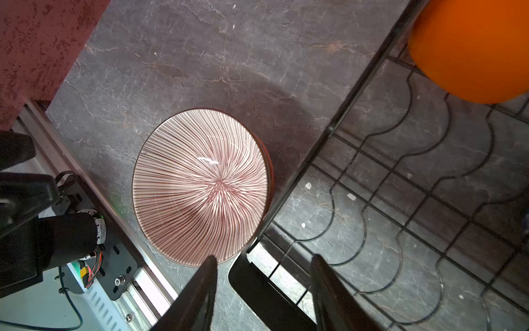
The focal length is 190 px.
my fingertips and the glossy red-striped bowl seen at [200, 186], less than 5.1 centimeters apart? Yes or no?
no
